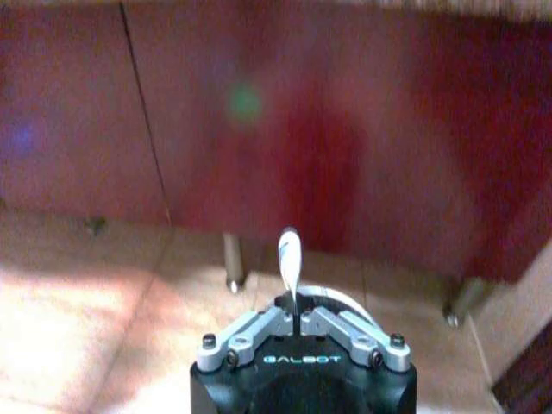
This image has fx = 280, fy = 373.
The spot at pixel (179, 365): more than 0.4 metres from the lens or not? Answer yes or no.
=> yes
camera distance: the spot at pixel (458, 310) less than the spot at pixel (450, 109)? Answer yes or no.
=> no
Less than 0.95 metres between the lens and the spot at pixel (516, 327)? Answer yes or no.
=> yes
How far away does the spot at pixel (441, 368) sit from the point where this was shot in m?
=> It's roughly 0.685 metres from the lens.
